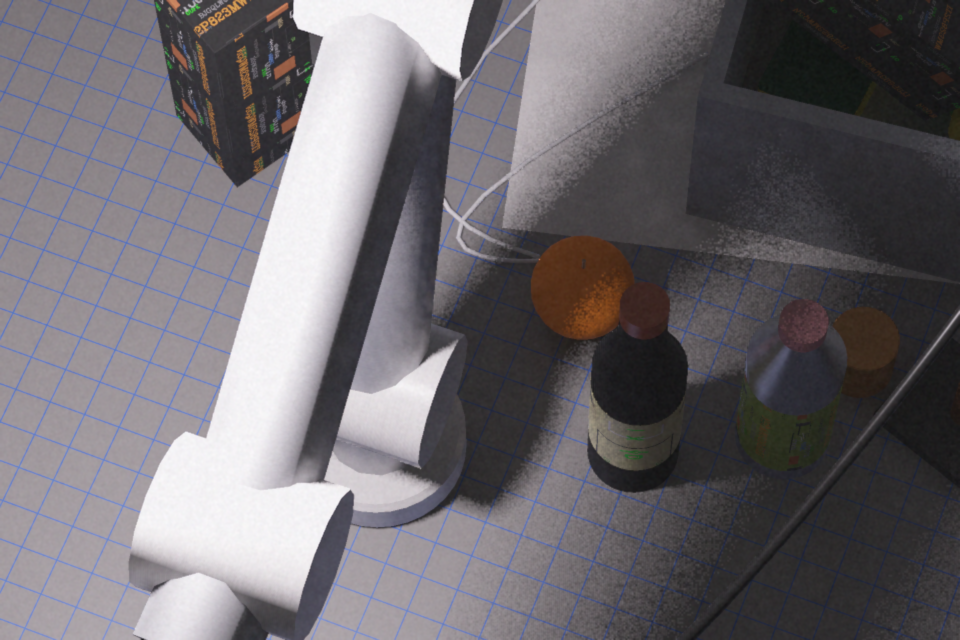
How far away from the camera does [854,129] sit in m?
2.142

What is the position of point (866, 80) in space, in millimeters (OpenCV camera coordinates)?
(261, -161, 2303)

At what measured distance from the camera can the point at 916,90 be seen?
2217mm

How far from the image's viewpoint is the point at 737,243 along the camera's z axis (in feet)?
7.542

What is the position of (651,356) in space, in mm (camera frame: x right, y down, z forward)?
(104, 22, 2061)

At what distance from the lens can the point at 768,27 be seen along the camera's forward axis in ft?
7.751

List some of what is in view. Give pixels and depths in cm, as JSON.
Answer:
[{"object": "bottle", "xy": [637, 394], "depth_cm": 208.9}]

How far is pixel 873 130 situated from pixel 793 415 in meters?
0.186

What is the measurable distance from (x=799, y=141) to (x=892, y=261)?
0.512 ft

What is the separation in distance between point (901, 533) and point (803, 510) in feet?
0.739

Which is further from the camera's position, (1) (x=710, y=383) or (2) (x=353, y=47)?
(1) (x=710, y=383)

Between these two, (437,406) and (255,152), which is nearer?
(437,406)

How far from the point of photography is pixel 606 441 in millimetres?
2164

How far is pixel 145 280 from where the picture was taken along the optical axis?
2.292m

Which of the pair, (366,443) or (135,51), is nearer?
(366,443)

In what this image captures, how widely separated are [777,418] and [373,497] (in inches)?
10.42

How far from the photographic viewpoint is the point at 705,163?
2.233 meters

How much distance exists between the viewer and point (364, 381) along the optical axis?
2083 millimetres
